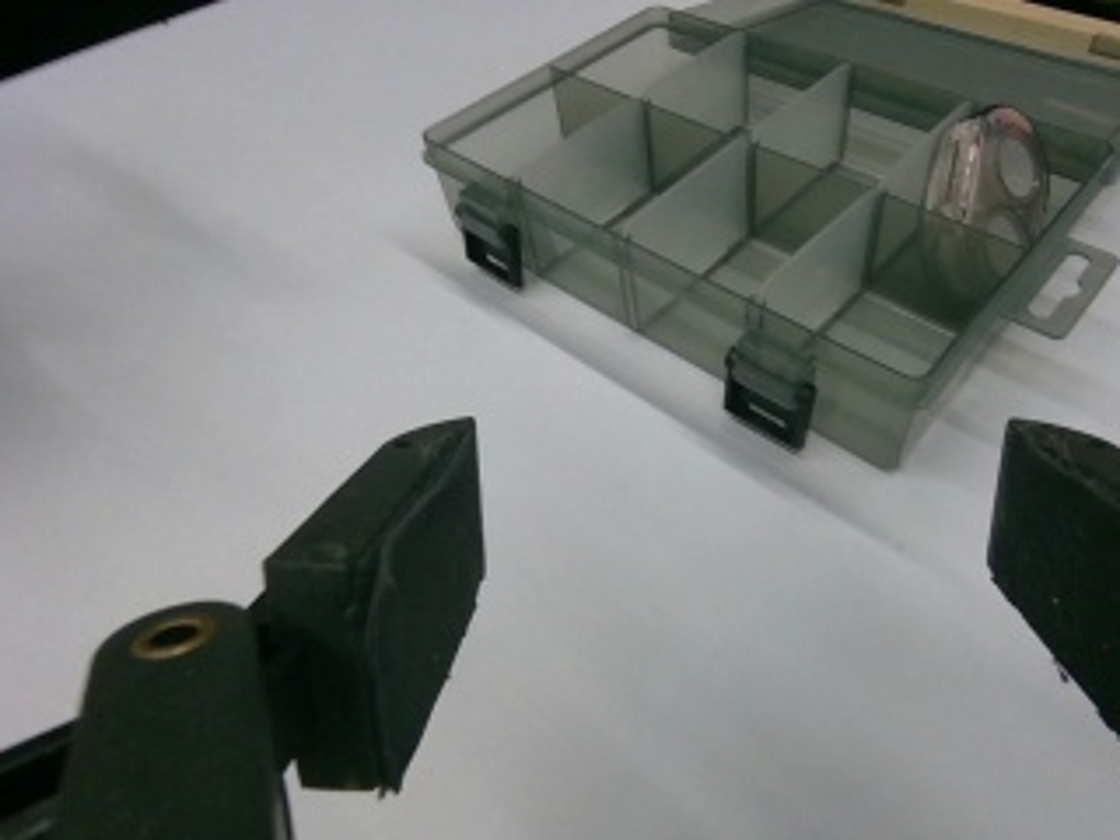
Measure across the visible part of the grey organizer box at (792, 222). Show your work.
True span ≈ 22.0 cm
Opposite edges: (427, 162), (1108, 274)
Span in the image = √((1108 − 427)² + (274 − 162)²) = 690 px
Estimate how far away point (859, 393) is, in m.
0.197
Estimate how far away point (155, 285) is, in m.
0.285
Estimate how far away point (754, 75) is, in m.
0.315
